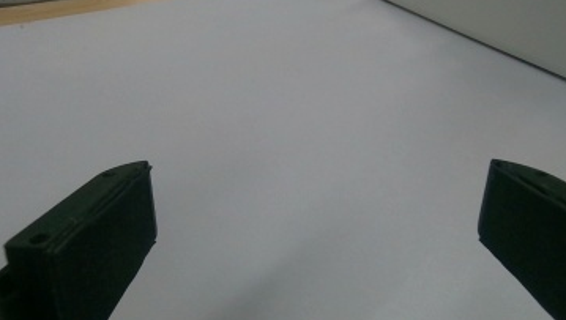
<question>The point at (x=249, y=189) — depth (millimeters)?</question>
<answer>193 millimeters</answer>
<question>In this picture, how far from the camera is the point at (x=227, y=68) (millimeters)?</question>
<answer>282 millimeters</answer>
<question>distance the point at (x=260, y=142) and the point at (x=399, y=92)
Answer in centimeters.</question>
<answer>13.6 centimeters</answer>
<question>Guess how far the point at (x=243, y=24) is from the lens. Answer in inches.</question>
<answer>13.6 inches</answer>
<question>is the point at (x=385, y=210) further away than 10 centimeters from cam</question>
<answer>Yes</answer>
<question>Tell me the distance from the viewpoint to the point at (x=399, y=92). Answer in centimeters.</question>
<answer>28.4 centimeters</answer>
